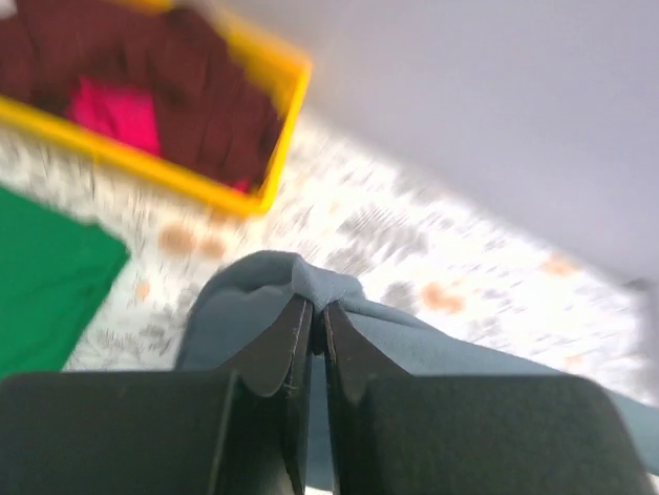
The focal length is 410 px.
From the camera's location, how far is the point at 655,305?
2.777ft

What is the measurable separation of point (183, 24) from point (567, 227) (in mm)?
696

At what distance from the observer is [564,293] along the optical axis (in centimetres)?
74.7

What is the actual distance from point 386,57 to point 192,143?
0.27 metres

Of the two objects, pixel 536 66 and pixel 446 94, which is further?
pixel 446 94

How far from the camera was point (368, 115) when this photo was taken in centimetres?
61.4

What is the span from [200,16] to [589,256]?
0.80 m

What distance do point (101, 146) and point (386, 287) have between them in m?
0.38

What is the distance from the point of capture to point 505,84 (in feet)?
1.74

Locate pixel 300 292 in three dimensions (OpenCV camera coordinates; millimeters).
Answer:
(-10, 16, 143)

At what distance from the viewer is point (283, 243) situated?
0.52 metres

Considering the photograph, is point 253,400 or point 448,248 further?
point 448,248

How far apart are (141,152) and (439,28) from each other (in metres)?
0.37

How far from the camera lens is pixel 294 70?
1.812 feet

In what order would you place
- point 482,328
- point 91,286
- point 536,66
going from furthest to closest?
1. point 482,328
2. point 536,66
3. point 91,286

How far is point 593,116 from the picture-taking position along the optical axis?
0.55m

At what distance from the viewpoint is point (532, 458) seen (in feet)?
0.10

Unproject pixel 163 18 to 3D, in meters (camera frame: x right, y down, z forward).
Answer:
(-0.185, -0.254, 0.450)

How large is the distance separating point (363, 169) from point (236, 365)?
1.886 feet

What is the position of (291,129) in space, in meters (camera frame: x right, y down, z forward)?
(-0.048, -0.148, 0.517)

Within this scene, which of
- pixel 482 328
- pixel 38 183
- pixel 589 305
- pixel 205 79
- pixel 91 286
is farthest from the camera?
pixel 589 305

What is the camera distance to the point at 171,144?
44.6 cm

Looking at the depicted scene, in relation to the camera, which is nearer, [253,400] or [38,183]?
[253,400]
